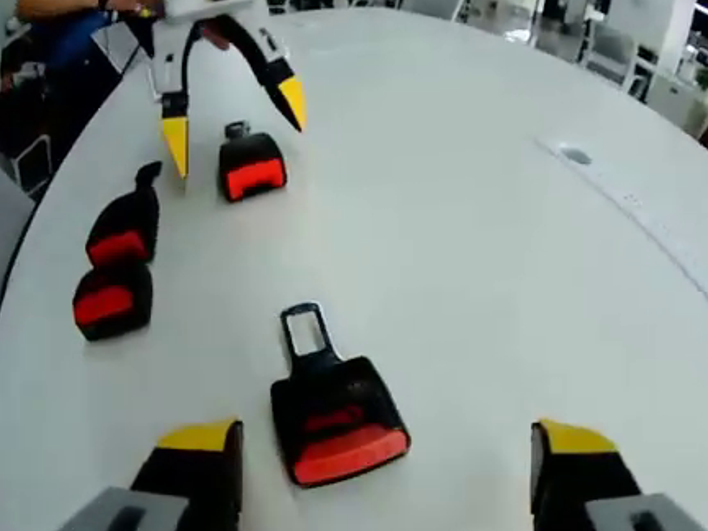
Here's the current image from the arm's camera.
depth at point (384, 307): 19.0 centimeters.
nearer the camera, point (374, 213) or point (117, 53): Point (374, 213).
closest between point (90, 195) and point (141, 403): Point (141, 403).
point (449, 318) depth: 18.3 centimeters.
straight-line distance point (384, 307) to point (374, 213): 8.0 centimeters.
